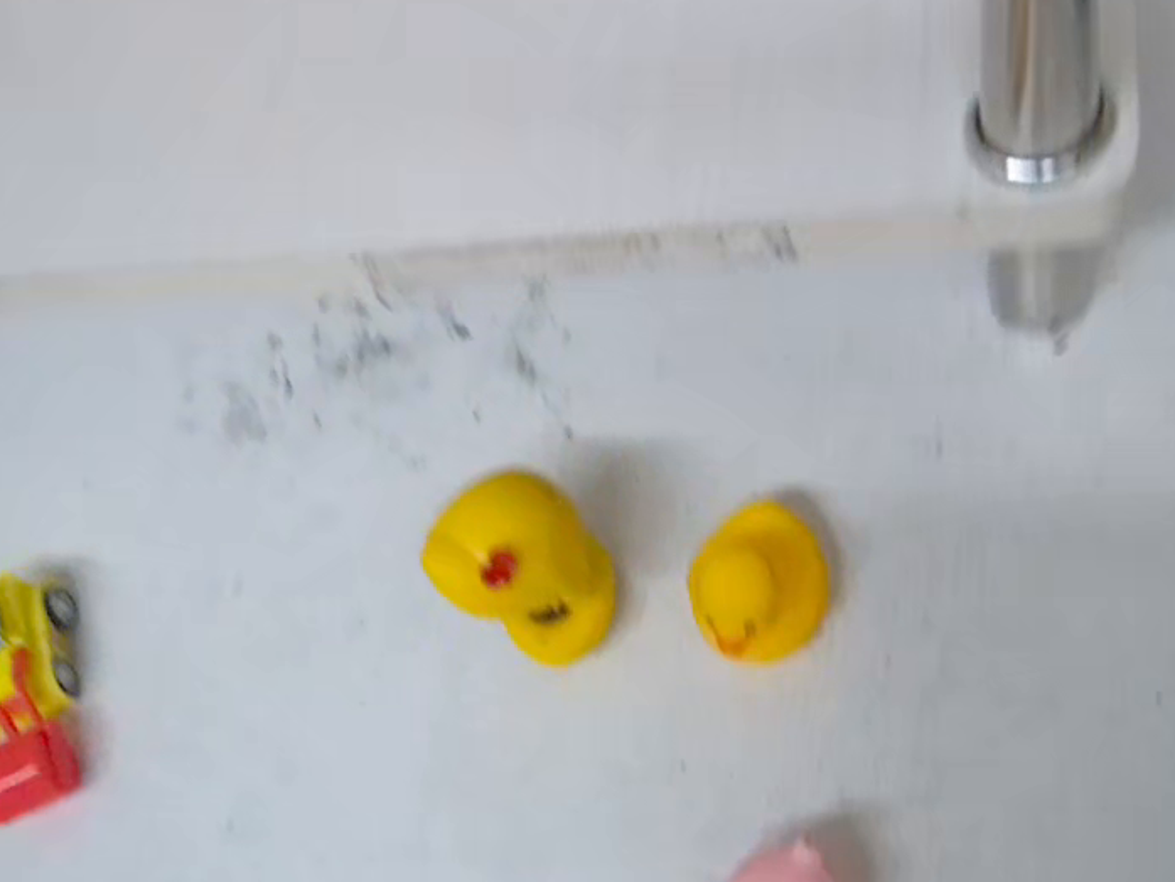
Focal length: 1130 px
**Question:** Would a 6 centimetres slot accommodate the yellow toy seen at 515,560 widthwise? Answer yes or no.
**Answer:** Yes.

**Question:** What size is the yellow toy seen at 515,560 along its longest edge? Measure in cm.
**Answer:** It's about 5.5 centimetres long.

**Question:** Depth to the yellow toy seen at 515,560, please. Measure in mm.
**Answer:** Depth: 286 millimetres.

